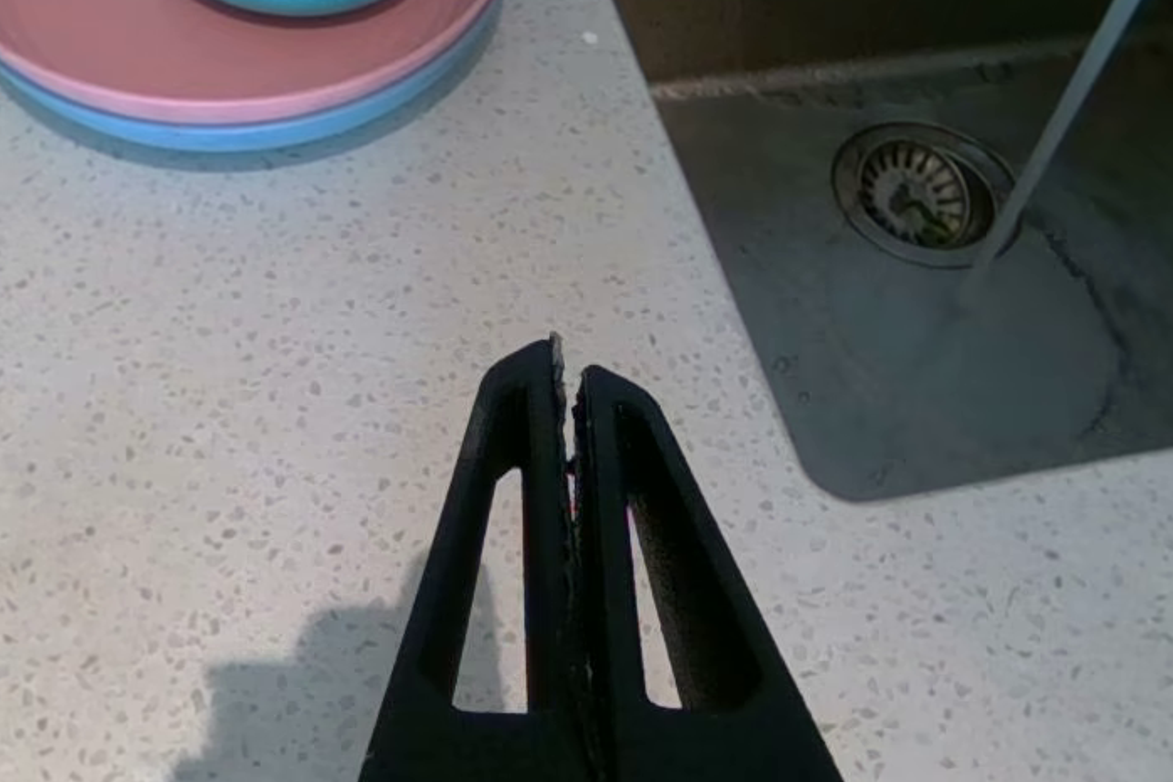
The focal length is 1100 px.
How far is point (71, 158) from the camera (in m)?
0.33
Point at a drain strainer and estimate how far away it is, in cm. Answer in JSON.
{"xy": [923, 180], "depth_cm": 65.3}
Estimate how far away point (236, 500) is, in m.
0.28
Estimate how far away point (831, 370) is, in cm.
58.0
